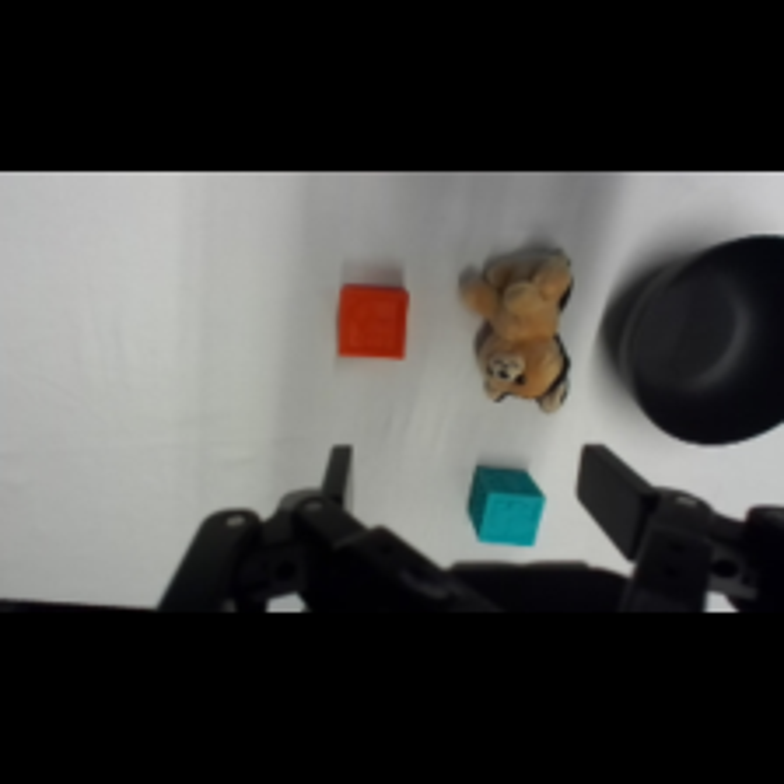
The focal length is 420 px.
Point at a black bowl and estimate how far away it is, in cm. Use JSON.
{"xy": [705, 341], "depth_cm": 40.5}
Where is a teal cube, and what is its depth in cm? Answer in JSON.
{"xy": [505, 509], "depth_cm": 40.1}
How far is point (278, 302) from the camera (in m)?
0.384
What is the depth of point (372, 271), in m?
0.378
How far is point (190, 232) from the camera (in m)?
0.364
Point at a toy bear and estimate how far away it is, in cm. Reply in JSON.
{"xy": [523, 355], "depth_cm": 34.9}
